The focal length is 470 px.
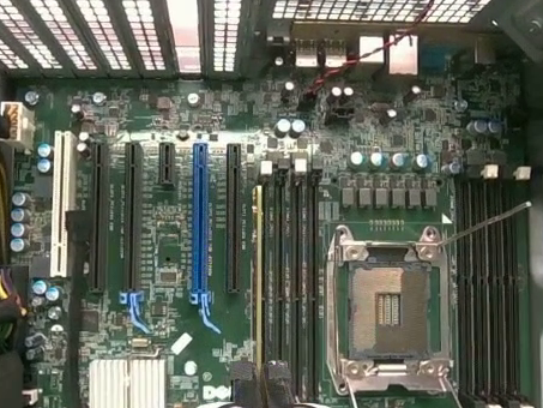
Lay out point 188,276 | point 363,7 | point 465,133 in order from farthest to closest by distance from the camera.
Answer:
point 465,133 > point 188,276 > point 363,7

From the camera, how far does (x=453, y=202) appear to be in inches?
12.09

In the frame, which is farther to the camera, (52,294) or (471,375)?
(471,375)

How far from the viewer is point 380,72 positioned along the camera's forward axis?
11.50 inches

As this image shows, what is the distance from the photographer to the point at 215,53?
0.264m

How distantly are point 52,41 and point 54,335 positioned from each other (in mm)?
167

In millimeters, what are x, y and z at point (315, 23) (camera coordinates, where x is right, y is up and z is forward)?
(24, 101, 274)

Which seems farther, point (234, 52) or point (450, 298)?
point (450, 298)

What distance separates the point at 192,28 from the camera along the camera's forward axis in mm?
237

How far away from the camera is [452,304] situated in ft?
0.980

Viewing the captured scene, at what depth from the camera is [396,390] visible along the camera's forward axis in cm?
28.9

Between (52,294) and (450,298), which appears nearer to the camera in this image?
(52,294)

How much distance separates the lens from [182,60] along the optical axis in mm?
272

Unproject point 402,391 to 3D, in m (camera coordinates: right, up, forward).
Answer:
(0.080, -0.115, 0.289)

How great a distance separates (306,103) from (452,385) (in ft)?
0.638

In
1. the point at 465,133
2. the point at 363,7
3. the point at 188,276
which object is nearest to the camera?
the point at 363,7

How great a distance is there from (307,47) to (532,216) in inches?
6.98

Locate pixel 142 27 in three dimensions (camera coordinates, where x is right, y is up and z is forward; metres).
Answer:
(-0.064, 0.087, 0.232)

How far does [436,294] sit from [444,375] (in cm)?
4.8

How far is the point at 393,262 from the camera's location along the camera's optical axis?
0.296m

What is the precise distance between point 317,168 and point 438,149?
0.281ft

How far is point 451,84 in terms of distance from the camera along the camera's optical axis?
0.317m

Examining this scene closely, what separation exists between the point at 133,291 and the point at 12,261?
0.078 m
